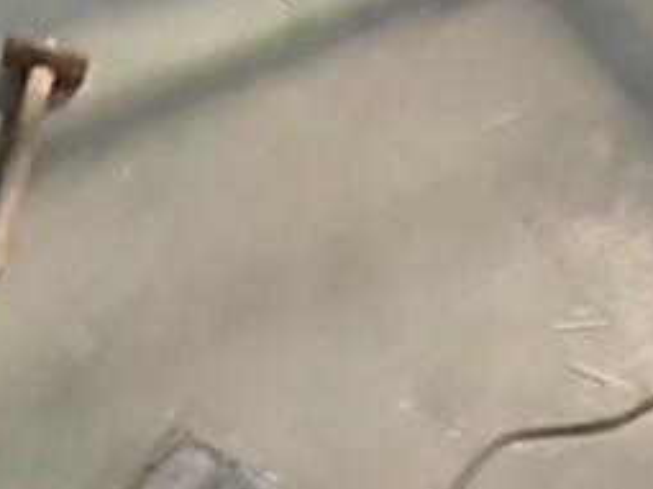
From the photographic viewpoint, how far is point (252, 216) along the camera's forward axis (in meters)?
1.47

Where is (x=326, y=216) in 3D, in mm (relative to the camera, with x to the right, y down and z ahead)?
(-1, -27, 1499)

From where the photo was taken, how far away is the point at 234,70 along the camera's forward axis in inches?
61.41

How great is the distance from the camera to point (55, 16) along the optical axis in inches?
60.42

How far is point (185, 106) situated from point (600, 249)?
0.44 meters

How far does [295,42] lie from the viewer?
161.0 centimetres

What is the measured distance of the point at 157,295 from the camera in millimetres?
1413

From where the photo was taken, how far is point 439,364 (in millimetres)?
1467

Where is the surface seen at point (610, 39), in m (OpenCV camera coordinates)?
(0.301, -0.220, 1.704)

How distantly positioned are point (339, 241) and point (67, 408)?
1.038 feet

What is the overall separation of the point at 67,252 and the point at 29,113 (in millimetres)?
162

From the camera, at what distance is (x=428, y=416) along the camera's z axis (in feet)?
4.73

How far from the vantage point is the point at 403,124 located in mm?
1574

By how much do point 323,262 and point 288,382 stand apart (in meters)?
0.13

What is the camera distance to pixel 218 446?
1368 millimetres

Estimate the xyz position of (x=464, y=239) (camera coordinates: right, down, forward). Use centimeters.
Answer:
(13.3, -0.5, 153.5)
